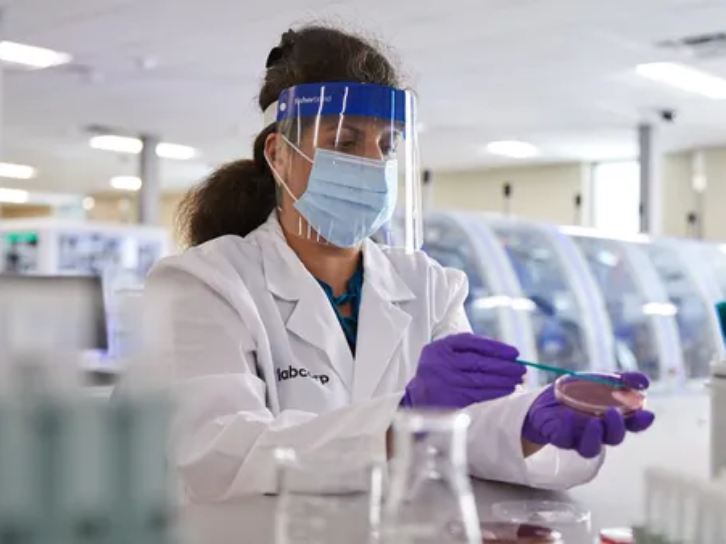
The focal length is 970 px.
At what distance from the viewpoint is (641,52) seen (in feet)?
21.0

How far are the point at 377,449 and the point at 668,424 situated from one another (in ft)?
4.54

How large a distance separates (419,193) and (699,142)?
902 centimetres

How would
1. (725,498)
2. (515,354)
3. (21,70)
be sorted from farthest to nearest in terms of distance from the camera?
(21,70) → (515,354) → (725,498)

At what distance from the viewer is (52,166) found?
1294 centimetres

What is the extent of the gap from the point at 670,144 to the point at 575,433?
9623 mm

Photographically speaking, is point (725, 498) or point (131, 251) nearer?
point (725, 498)

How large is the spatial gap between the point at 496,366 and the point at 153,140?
384 inches

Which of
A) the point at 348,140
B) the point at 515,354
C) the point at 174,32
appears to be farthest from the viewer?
the point at 174,32

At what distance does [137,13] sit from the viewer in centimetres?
592

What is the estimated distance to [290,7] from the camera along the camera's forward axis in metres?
5.60

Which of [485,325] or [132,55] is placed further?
[132,55]

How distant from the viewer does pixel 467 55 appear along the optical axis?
664cm

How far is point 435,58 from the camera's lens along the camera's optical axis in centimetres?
675

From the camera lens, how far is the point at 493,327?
4.28 metres

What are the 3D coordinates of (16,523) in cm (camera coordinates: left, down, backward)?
(16, 12, -45)

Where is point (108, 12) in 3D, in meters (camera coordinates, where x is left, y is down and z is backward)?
(1.53, -1.57, -5.91)

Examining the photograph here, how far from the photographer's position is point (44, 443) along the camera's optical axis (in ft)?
1.50

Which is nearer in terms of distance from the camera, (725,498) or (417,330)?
(725,498)

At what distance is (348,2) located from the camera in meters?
5.44

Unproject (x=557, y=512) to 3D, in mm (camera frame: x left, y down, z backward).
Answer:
(-226, 279, -1114)

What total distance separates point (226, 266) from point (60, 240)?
6.76 m

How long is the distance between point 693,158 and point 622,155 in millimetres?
809
